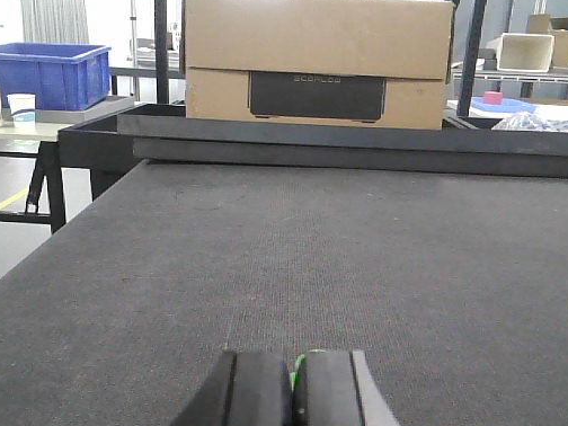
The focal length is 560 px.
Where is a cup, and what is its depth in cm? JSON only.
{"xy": [23, 111], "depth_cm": 156.5}
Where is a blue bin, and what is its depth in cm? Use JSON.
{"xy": [42, 76], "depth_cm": 165.6}
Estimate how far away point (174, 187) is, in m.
0.866
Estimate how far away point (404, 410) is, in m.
0.362
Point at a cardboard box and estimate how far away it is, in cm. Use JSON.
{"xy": [318, 58], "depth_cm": 98.7}
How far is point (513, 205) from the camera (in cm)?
84.0
